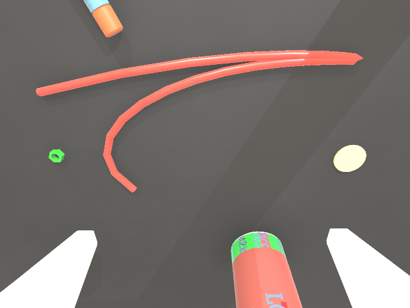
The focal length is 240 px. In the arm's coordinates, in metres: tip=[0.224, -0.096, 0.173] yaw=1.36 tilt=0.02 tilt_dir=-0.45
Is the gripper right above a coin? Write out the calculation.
Coin: at (350, 158)
Where the gripper would land: (209, 141)
Error right in the picture ≈ 0.115 m
Error up in the picture ≈ -0.016 m
Picture right, in the arm's axes = (cos(yaw), sin(yaw)) = (cos(1.36), sin(1.36)) = (0.209, 0.978)
Picture up, in the arm's axes = (-sin(yaw), cos(yaw)) = (-0.978, 0.209)
Move = error right × picture right + error up × picture up = 0.115 × (0.209, 0.978) + (-0.016) × (-0.978, 0.209) = (0.040, 0.109) m
Goal = tip + move = (0.224, -0.096) + (0.040, 0.109) = (0.264, 0.013) m
Distance to move = √(0.040² + 0.109²) = 0.116 m
Lined up (within 0.02 m)? 0.116 ≥ 0.02, so no
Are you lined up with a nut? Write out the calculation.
Nut: at (54, 157)
Where the gripper would land: (209, 141)
Error right in the picture ≈ -0.132 m
Error up in the picture ≈ -0.011 m
Picture right, in the arm's axes = (cos(yaw), sin(yaw)) = (cos(1.36), sin(1.36)) = (0.209, 0.978)
Picture up, in the arm's axes = (-sin(yaw), cos(yaw)) = (-0.978, 0.209)
Move = error right × picture right + error up × picture up = -0.132 × (0.209, 0.978) + (-0.011) × (-0.978, 0.209) = (-0.017, -0.131) m
Goal = tip + move = (0.224, -0.096) + (-0.017, -0.131) = (0.207, -0.227) m
Distance to move = √((-0.017)² + (-0.131)²) = 0.132 m
Lined up (within 0.02 m)? 0.132 ≥ 0.02, so no
